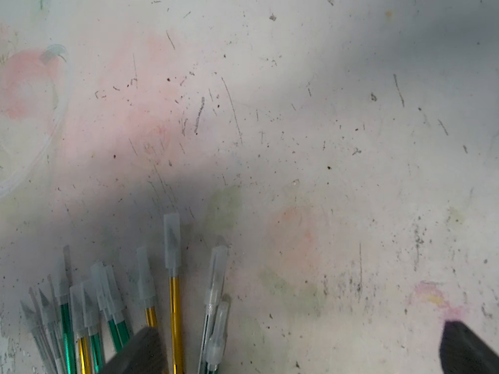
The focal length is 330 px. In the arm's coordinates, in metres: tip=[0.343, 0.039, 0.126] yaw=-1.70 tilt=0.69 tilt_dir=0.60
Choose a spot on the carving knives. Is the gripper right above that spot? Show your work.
Carving knives: pixel (93, 320)
Going straight down, the gripper lands at: (390, 246)
Gap right in the image ≈ -0.284 m
Gap up in the image ≈ -0.100 m
Image right, in the arm's axes = (cos(yaw), sin(yaw)) = (cos(-1.70), sin(-1.70)) = (-0.129, -0.992)
Image up, in the arm's axes = (-sin(yaw), cos(yaw)) = (0.992, -0.129)
Move = gap right × image right + gap up × image up = -0.284 × (-0.129, -0.992) + (-0.100) × (0.992, -0.129) = (-0.063, 0.295) m
Goal = tip + move = (0.343, 0.039) + (-0.063, 0.295) = (0.280, 0.334) m
Length of the move = √((-0.063)² + 0.295²) = 0.302 m
Lined up (within 0.02 m)? 0.302 ≥ 0.02, so no
